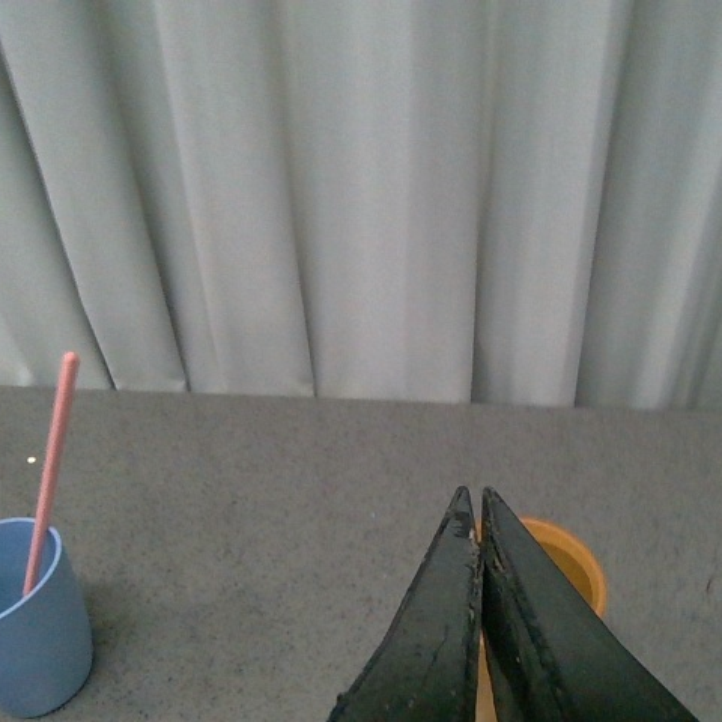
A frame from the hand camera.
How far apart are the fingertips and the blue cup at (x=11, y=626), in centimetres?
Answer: Roughly 31.6 cm.
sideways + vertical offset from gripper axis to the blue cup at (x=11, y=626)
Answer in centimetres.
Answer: 21.4 cm to the left / 19.8 cm down.
